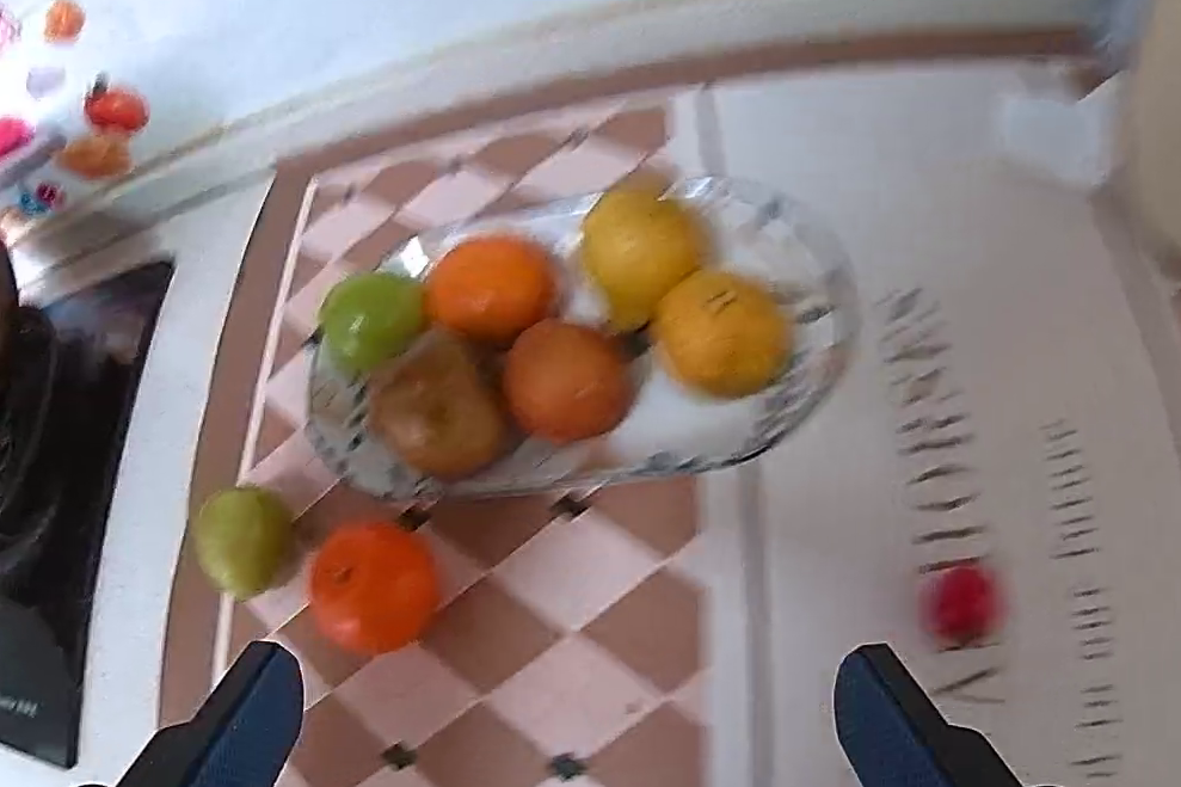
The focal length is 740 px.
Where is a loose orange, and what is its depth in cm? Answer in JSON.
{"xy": [374, 586], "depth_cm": 31.0}
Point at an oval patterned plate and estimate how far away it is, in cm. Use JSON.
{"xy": [810, 307], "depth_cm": 32.6}
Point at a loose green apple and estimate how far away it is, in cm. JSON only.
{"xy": [241, 536], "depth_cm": 34.6}
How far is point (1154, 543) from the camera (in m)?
0.252
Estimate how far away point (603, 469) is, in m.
0.323
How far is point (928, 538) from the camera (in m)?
0.290
